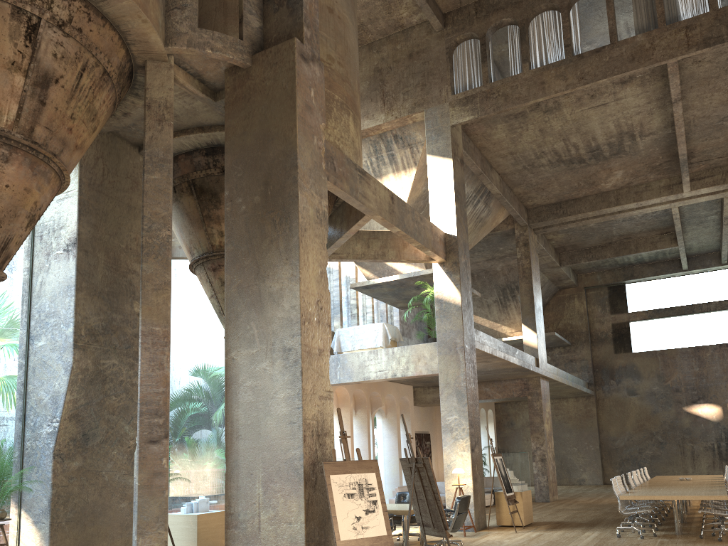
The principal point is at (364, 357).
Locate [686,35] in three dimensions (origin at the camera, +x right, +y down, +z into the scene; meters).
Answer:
(6.05, -6.05, 11.73)

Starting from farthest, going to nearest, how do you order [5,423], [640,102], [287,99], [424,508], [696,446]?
[5,423], [696,446], [640,102], [424,508], [287,99]

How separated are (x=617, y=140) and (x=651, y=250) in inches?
343

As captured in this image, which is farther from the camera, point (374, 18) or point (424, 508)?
point (374, 18)

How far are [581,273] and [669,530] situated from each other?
18290 millimetres

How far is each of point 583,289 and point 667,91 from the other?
48.9 feet

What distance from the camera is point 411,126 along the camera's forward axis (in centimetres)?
1491

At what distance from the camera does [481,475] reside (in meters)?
13.2

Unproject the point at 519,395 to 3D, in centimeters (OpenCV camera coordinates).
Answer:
(492, 121, 1980)

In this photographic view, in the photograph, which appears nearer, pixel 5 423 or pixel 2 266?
pixel 2 266

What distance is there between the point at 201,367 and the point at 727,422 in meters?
42.5

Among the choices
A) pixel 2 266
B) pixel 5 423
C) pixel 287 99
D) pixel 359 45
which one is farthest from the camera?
pixel 5 423

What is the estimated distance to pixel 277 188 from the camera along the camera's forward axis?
721 cm

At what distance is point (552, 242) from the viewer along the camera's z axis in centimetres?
2380

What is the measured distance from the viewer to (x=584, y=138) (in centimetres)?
1591

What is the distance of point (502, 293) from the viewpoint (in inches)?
1017

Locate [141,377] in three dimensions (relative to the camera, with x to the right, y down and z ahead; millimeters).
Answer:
(-2445, 216, 6855)

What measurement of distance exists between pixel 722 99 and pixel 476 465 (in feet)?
33.2

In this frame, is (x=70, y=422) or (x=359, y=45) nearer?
(x=70, y=422)

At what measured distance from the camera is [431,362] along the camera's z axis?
1389 cm

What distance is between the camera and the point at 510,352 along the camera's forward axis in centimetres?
1719

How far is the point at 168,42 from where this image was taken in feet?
23.8

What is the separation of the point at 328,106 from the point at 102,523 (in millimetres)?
7153
